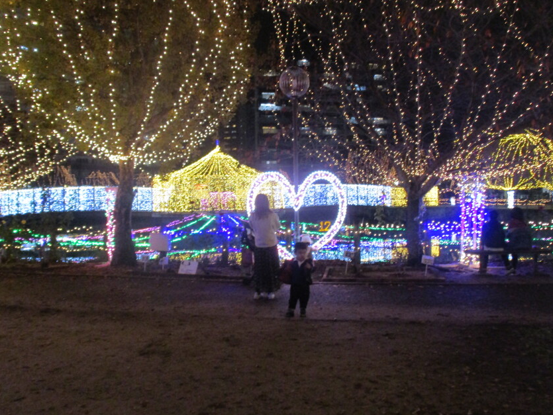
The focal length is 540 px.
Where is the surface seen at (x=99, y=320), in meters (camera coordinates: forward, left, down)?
(7.58, 2.48, 1.57)

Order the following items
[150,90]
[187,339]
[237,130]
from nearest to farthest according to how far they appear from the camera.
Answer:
[187,339] → [150,90] → [237,130]

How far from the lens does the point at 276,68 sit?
1411 centimetres

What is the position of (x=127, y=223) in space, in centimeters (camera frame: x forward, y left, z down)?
(1315, 363, 39)

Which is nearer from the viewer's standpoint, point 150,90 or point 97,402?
point 97,402

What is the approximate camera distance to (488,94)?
1179 cm

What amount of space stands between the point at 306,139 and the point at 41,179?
2945cm

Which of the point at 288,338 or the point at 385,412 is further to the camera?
the point at 288,338

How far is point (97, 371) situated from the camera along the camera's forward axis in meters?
5.29

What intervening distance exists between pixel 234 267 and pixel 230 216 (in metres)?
2.16

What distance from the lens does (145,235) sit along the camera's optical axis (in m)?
18.8

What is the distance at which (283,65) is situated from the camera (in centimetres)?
1361

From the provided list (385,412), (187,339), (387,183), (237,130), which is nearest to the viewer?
(385,412)

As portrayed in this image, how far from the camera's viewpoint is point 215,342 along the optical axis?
251 inches

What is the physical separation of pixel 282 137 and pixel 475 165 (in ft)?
16.2

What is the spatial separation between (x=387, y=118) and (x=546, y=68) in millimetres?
3509

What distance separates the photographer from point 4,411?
169 inches

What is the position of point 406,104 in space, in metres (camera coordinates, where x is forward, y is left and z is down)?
(12.45, -2.99, -2.37)

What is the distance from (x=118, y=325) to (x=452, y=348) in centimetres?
420

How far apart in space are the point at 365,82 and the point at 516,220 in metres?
4.50

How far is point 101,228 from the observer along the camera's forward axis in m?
24.3

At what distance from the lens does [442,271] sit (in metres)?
11.9

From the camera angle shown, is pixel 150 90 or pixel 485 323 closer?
pixel 485 323
